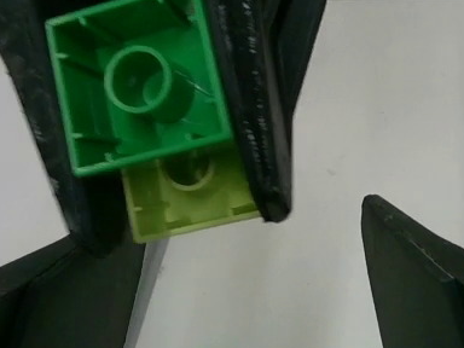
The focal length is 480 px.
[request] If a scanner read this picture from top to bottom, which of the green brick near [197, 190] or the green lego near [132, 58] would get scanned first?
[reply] The green lego
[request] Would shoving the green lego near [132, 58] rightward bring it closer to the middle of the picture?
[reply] Yes
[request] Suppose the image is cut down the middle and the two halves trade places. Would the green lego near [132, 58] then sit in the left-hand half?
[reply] No
